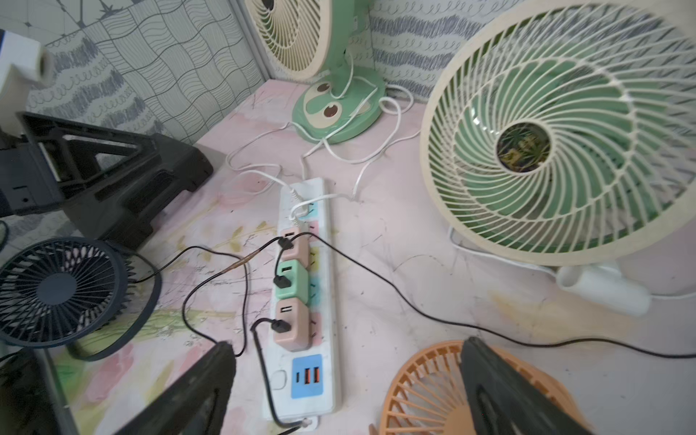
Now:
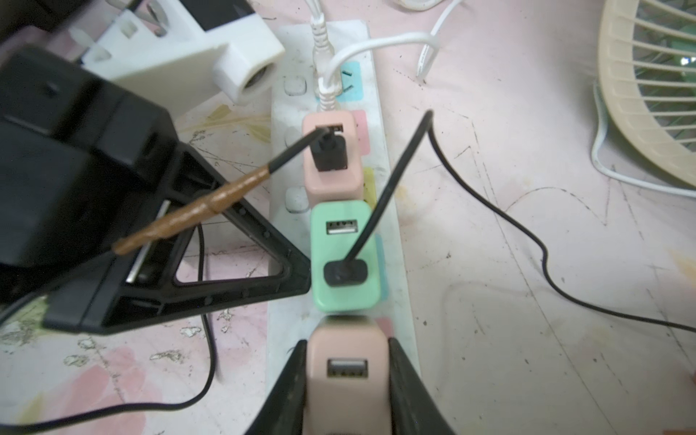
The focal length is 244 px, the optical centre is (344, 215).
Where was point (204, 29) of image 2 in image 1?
moved
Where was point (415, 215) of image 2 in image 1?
[347, 272]
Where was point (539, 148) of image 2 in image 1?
[419, 233]
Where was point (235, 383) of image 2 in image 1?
[254, 355]
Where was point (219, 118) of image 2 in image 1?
[260, 228]
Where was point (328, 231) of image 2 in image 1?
[284, 274]
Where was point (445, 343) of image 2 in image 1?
[354, 338]
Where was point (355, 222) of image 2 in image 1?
[293, 271]
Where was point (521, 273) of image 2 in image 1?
[399, 302]
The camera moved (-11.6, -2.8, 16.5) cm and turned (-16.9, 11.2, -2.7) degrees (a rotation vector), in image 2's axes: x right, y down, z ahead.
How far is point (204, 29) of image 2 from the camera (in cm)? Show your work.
Match in image 1: it moved, so can't triangulate
Depth by eye ≈ 10.2 cm
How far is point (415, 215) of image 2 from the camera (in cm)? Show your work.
Match in image 1: (347, 272)
Lens distortion: small
With the camera's turn undone = (347, 272) rotated by (16.9, -11.2, 2.7) degrees = (298, 198)
Disparity in x = 298 - 415 = -117 px
Pixels from centre = 298 - 344 = -46 px
Depth = (focal length × move right - pixels from centre × move ahead) / disparity = (244 × (-11.6) - (-46) × 16.5) / (-117) = (-2830.4 - (-759)) / (-117) = -2071.4 / (-117) = 17.7 cm
